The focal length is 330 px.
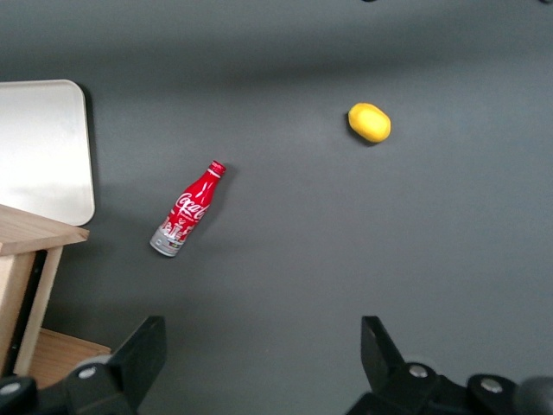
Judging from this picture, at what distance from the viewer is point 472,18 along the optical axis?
625mm

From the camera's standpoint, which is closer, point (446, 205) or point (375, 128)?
point (375, 128)

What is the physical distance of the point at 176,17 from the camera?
610 mm

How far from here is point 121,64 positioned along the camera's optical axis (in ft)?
2.010

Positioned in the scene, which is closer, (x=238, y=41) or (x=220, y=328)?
(x=238, y=41)

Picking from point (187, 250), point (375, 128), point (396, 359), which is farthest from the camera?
point (187, 250)

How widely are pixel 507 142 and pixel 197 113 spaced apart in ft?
1.973

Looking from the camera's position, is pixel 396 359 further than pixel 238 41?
No

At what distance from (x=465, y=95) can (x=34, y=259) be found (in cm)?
74.5

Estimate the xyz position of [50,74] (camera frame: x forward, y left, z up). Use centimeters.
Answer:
(61.0, 42.6, 24.7)

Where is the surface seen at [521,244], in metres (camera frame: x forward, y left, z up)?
(0.660, -0.482, -0.073)

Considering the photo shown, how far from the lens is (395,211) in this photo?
648 mm

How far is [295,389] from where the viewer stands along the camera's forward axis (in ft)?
2.200

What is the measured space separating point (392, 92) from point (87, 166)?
593mm

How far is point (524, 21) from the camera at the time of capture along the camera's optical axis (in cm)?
62.8

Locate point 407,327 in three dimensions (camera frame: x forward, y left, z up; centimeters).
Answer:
(66.7, -25.5, -24.0)

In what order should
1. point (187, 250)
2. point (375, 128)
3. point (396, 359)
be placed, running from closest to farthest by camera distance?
point (396, 359), point (375, 128), point (187, 250)

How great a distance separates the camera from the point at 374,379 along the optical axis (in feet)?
0.387

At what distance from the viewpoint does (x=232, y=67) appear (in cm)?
61.9

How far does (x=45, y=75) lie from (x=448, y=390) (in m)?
0.767

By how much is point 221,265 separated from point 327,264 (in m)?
0.207

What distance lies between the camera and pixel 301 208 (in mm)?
642
